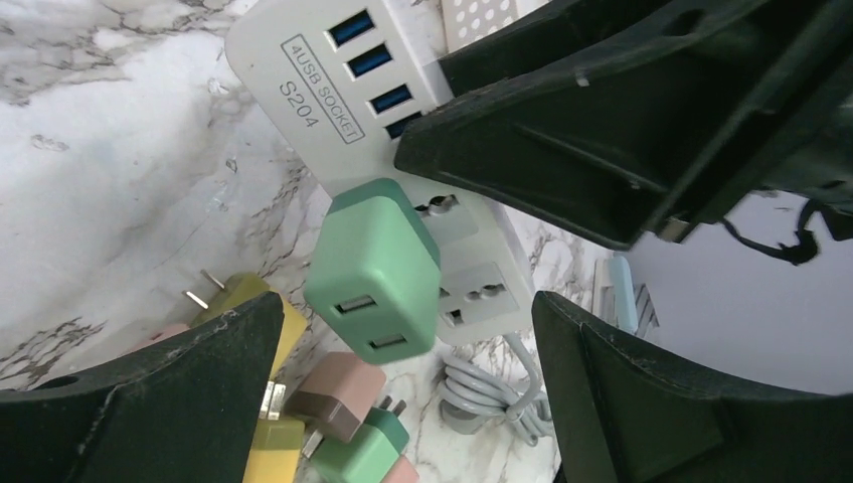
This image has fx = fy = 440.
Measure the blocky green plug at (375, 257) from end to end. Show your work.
Actual span ≈ 5.7 cm
Edges: (365, 360), (384, 179)
Span in pixels = √((384 - 365)² + (360 - 179)²) = 182 px
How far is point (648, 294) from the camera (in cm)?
71.9
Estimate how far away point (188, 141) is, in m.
0.232
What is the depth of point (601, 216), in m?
0.143
